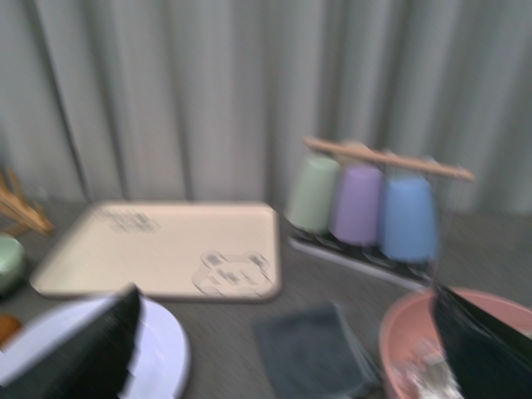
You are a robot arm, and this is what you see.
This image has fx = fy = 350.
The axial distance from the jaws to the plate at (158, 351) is 20.2 centimetres.
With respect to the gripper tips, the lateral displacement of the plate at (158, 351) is 11.7 centimetres to the left.
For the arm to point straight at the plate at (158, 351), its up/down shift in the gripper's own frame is 27.8 centimetres down.
